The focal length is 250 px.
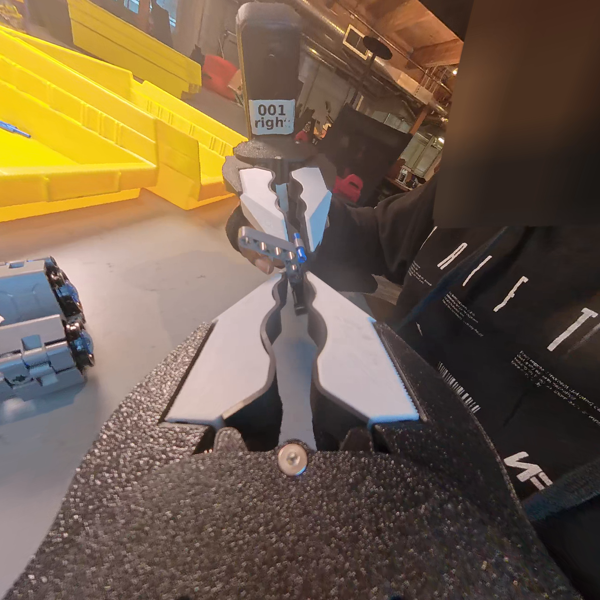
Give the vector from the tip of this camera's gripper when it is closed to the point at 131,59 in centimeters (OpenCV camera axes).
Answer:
(-46.2, -64.4, 53.8)

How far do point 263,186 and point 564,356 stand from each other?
0.766 feet

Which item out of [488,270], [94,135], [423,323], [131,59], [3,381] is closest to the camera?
[3,381]

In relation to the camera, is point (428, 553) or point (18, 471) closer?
point (428, 553)

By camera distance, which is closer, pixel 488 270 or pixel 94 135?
pixel 488 270

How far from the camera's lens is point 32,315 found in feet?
0.48

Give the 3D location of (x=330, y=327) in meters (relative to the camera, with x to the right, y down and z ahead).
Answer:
(0.011, 0.010, 0.094)

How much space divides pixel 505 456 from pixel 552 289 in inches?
4.87

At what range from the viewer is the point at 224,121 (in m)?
1.01

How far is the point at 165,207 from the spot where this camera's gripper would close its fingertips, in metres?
0.31

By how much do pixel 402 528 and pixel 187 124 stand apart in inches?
25.30

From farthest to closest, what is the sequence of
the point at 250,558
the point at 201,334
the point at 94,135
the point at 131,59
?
the point at 131,59, the point at 94,135, the point at 201,334, the point at 250,558

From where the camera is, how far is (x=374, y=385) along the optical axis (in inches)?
2.85

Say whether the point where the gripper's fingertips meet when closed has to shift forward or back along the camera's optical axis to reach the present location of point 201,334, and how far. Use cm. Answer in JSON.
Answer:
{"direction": "back", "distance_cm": 6.3}

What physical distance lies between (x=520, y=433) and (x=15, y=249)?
41.2 centimetres

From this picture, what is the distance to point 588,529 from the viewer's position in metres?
0.14

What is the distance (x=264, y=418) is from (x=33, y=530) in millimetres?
128

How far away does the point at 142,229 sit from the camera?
301 mm

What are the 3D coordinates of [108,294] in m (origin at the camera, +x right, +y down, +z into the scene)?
(-0.163, -0.005, 0.214)

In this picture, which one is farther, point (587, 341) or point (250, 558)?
point (587, 341)

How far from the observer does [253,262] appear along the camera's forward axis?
0.21 metres

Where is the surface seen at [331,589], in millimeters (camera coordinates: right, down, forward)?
(5, 43, 37)

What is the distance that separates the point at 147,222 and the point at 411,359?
350mm

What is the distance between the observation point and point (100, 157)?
33.5cm

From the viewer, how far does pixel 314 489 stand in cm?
4.8

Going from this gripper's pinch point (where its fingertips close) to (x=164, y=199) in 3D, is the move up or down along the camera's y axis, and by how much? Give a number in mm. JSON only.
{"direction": "up", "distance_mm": 137}

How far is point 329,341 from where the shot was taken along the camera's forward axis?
8.8 centimetres
